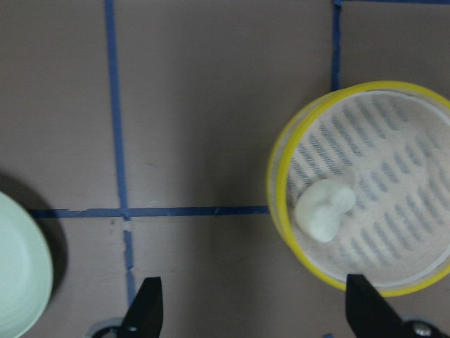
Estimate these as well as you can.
Advance the TCP 500 mm along its approach direction: would it remain short of the plate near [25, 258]? True or false?
Answer: false
left or right of the gripper, the plate?
Answer: left
